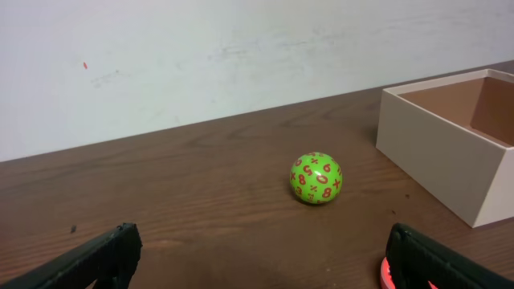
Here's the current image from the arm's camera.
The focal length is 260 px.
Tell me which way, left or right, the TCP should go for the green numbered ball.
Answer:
right
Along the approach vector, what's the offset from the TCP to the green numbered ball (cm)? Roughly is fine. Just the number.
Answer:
19
